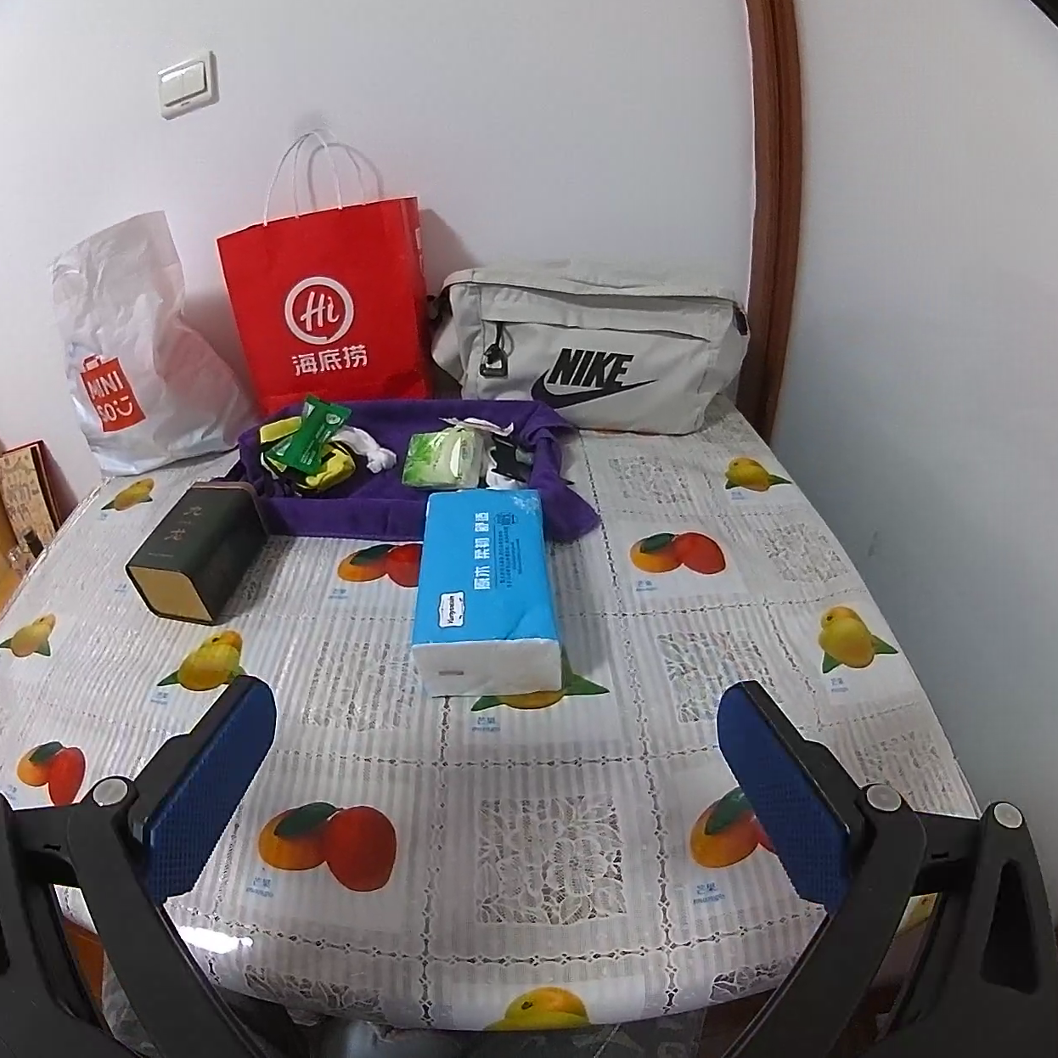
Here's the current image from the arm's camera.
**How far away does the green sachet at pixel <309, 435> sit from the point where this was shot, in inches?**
20.1 inches.

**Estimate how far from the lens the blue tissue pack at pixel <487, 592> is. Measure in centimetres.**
32.4 centimetres.

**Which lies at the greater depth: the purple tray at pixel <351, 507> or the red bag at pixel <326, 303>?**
The red bag.

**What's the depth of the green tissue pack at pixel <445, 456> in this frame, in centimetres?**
48.1 centimetres.

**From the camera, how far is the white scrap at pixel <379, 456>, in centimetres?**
53.0 centimetres.

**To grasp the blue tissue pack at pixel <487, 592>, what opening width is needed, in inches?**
3.4 inches.

